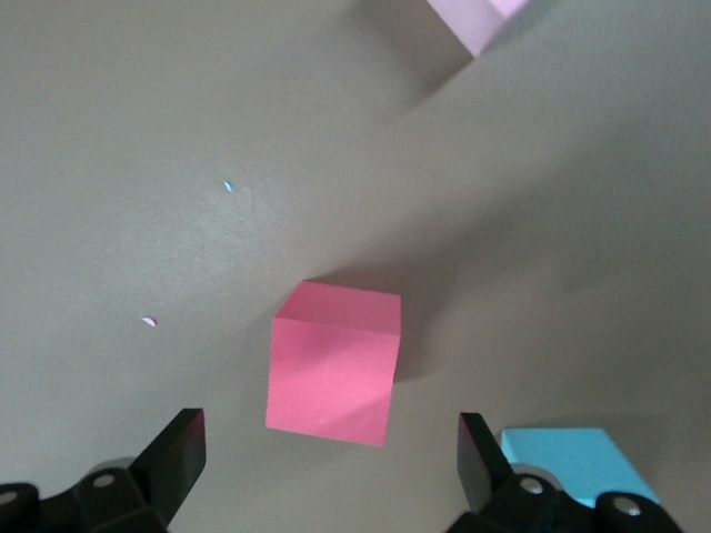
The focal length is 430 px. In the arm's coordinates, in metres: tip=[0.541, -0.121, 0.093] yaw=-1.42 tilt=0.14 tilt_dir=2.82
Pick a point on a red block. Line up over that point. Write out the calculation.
Red block: pixel (333, 361)
Going straight down, the gripper lands at: (342, 386)
Offset right in the image ≈ -0.003 m
Offset up in the image ≈ 0.013 m
Image right, in the arm's axes = (cos(yaw), sin(yaw)) = (cos(-1.42), sin(-1.42)) = (0.150, -0.989)
Image up, in the arm's axes = (-sin(yaw), cos(yaw)) = (0.989, 0.150)
Move = offset right × image right + offset up × image up = -0.003 × (0.150, -0.989) + 0.013 × (0.989, 0.150) = (0.012, 0.005) m
Target = tip + move = (0.541, -0.121) + (0.012, 0.005) = (0.553, -0.116) m
Length of the move = √(0.012² + 0.005²) = 0.013 m
Lined up to begin with (within 0.02 m)? 0.013 < 0.02, so yes
